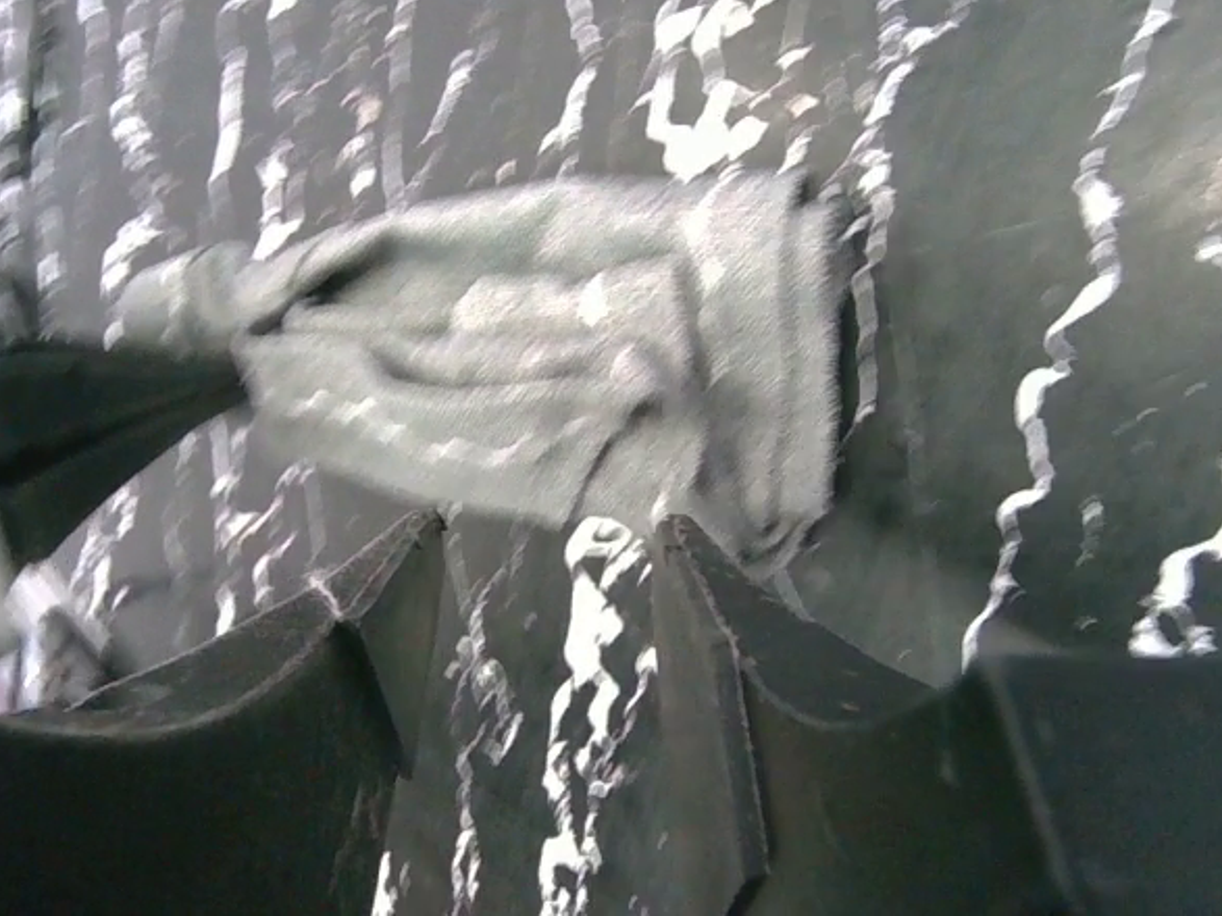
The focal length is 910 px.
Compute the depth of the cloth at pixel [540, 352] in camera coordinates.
23.4 cm from the camera.
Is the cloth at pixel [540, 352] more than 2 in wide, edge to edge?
Yes
